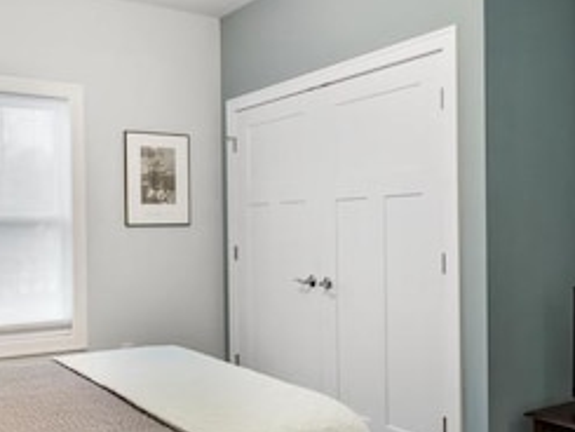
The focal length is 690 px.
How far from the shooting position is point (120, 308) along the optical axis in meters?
4.10

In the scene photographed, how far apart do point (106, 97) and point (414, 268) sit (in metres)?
2.11

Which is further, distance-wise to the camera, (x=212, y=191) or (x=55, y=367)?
(x=212, y=191)

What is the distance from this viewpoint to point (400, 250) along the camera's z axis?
3.24 meters

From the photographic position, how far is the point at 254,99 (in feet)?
13.7

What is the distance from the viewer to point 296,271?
3.88 metres

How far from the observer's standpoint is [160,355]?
283 centimetres

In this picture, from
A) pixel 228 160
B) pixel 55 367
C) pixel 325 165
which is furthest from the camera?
pixel 228 160

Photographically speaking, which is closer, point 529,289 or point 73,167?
point 529,289

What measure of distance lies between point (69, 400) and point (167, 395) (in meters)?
0.33

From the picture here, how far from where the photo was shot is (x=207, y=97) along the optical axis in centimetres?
450

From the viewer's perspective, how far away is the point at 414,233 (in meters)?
3.17

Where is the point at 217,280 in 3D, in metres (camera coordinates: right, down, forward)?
(-0.47, 0.43, 4.50)

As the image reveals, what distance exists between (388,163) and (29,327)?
2.18m

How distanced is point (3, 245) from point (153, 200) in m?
0.93

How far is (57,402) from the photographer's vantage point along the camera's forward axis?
2.16m

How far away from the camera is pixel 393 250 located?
3.28 m

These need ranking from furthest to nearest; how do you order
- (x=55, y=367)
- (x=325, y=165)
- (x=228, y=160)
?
(x=228, y=160), (x=325, y=165), (x=55, y=367)

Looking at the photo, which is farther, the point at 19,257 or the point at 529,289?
the point at 19,257

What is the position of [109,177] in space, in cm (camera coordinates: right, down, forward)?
(-107, -23, 409)

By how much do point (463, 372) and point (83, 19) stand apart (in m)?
2.87

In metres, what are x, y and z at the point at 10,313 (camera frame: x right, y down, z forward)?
(-1.55, 0.55, 3.77)

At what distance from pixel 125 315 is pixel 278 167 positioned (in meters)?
1.28
